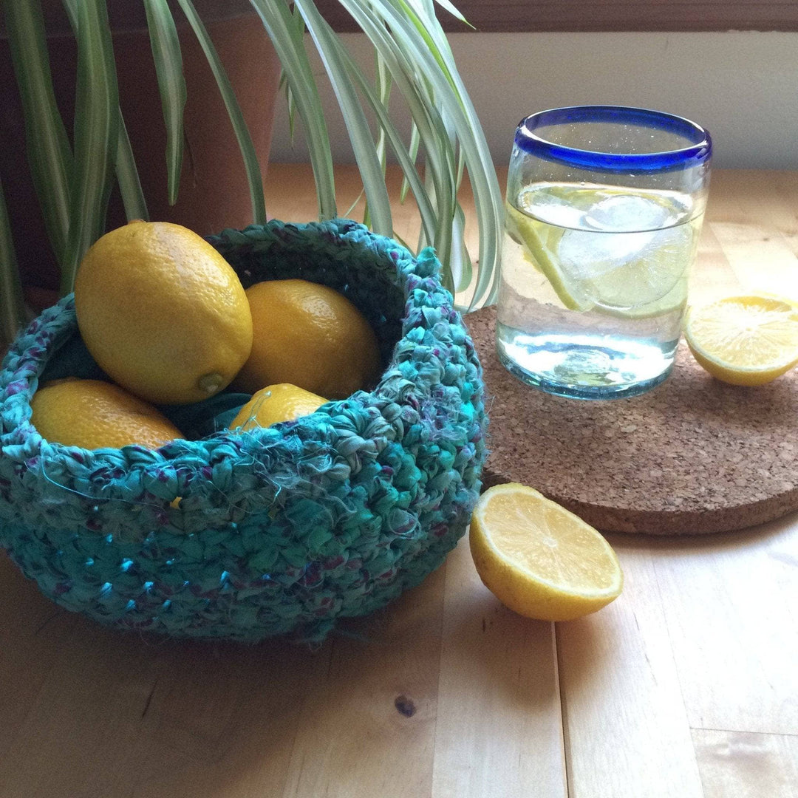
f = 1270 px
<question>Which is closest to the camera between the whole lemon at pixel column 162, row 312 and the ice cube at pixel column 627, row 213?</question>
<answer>The whole lemon.</answer>
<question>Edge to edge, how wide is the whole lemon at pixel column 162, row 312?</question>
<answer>Best guess: 6.4 cm.</answer>
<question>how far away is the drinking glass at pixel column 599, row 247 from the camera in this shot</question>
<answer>The depth is 52.2 cm.</answer>
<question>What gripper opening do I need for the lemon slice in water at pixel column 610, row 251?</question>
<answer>Somewhere near 4.9 cm.</answer>
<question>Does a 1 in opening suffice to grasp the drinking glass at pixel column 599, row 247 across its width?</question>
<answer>Nope</answer>
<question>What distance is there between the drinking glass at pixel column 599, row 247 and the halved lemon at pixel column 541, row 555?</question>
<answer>My estimate is 14.9 cm.</answer>
